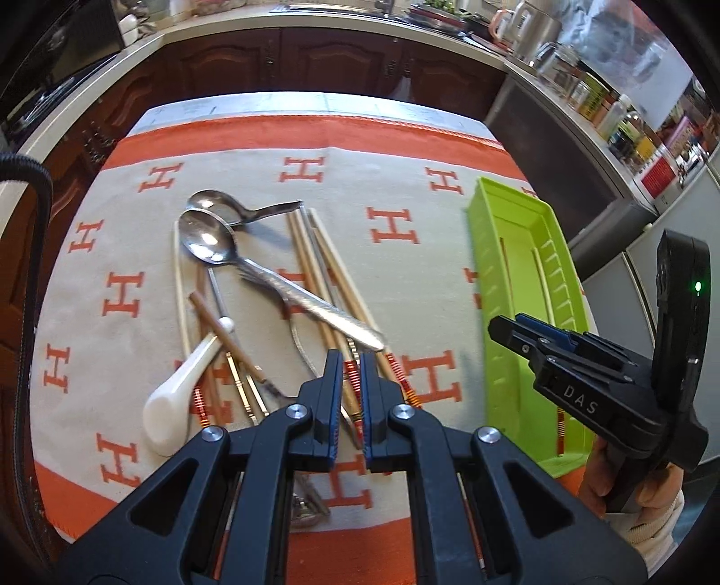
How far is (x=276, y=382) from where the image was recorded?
0.183m

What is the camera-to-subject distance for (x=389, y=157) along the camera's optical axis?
323mm

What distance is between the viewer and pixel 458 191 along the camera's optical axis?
12.49 inches

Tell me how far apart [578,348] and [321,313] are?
0.659 ft

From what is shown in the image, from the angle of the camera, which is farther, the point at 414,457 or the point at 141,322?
the point at 141,322

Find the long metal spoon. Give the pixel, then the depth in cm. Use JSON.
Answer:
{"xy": [252, 270], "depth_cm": 21.7}

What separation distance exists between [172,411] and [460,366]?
0.730 feet

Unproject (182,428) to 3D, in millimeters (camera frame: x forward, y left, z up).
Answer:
(144, 117, -100)

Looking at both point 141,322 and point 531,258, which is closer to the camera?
point 141,322

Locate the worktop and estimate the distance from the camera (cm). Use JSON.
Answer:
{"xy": [405, 135], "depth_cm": 36.0}

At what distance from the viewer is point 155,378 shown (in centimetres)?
16.3

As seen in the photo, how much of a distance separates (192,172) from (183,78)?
2.142ft

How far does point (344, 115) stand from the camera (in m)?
0.368

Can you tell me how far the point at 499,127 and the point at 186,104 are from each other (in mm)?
928

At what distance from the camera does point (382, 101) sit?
41.9 cm

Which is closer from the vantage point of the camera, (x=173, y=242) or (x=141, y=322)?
(x=141, y=322)

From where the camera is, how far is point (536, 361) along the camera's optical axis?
0.431 ft

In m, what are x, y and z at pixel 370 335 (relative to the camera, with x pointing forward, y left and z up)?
(0.203, -0.013, -0.039)

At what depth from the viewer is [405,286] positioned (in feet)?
0.783
